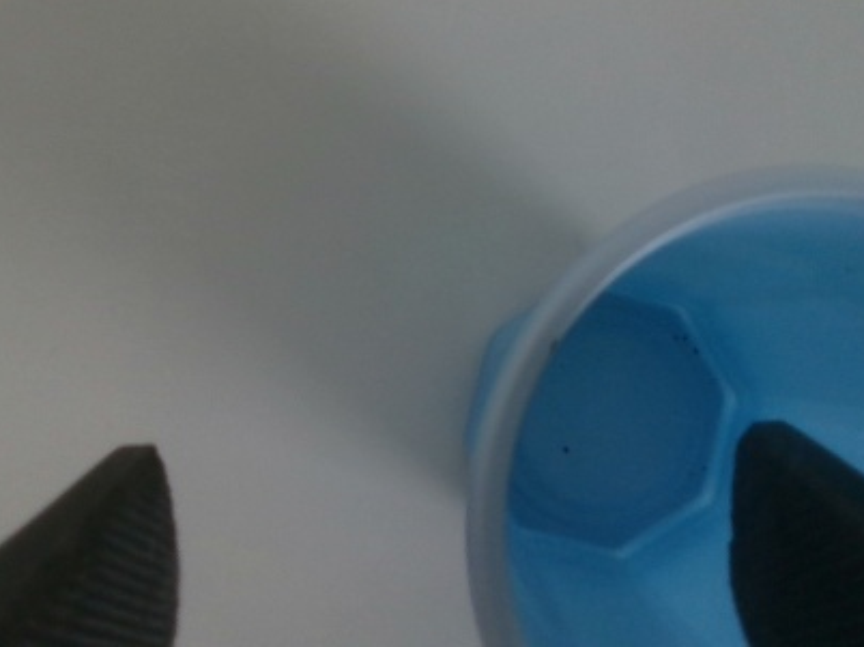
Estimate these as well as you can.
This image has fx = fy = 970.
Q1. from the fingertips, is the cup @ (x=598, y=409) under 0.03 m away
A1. no

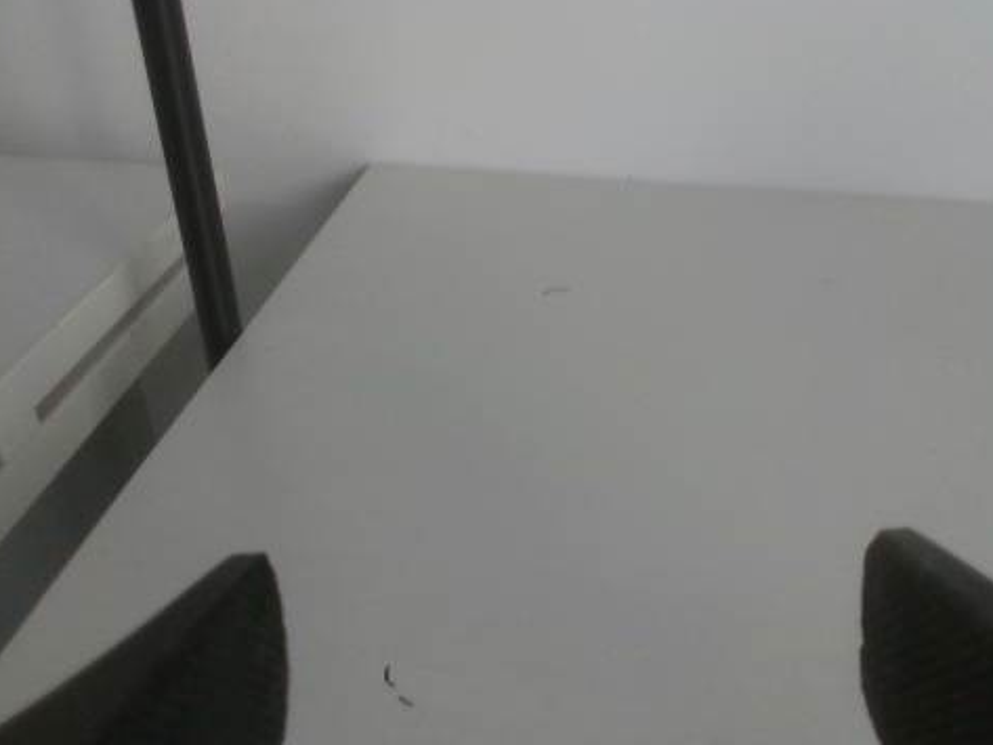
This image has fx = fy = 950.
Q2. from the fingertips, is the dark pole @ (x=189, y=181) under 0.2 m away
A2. no

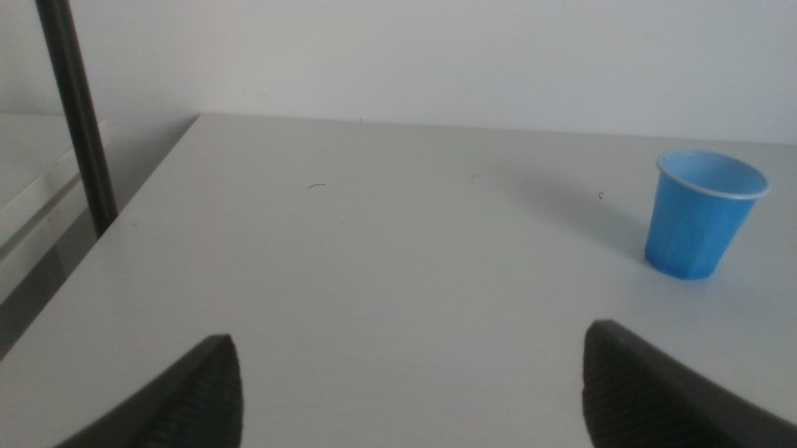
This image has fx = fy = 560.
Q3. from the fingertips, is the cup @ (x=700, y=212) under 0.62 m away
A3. yes

